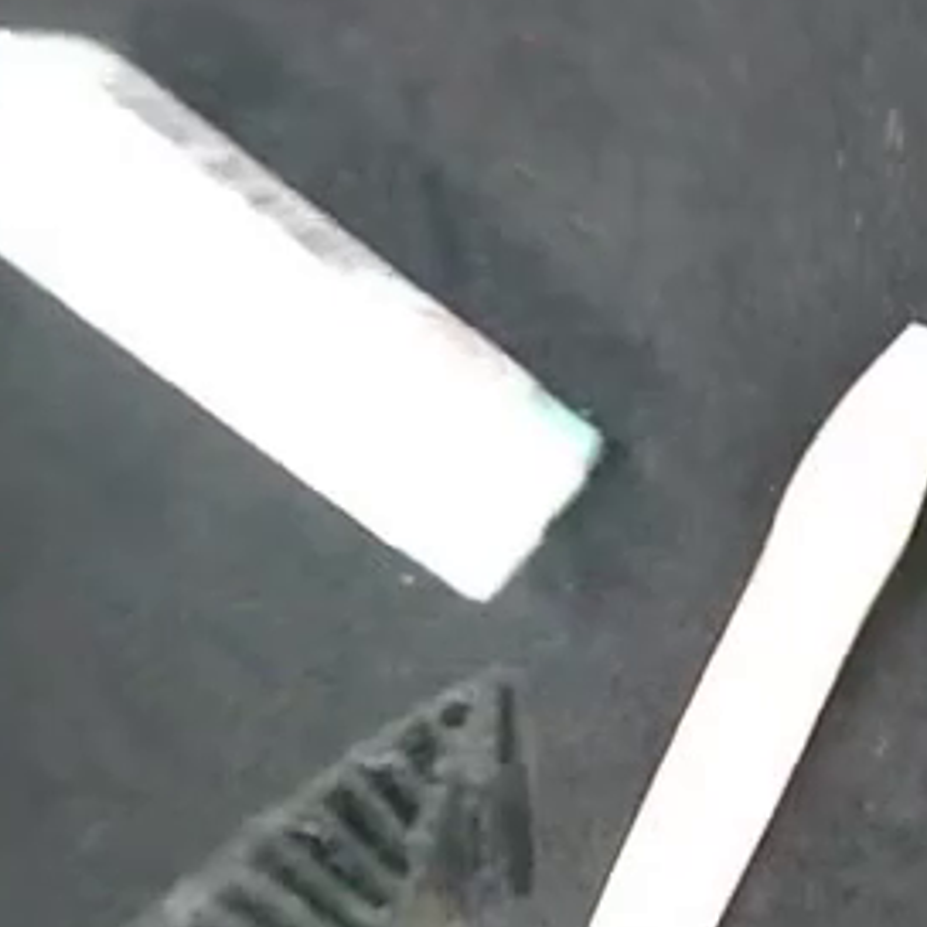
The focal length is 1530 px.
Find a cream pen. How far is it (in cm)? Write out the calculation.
Location: (727, 700)
Endpoints: (628, 829), (740, 878)
Size in the image = √((740 - 628)² + (878 - 829)²) = 122 px
Actual size ≈ 1.3 cm
Depth = focal length · actual size / size in the image = 1530 · 1.3 / 122 = 16.3 cm
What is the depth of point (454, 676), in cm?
16.1
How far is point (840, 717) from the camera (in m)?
0.159
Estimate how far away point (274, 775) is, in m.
0.165
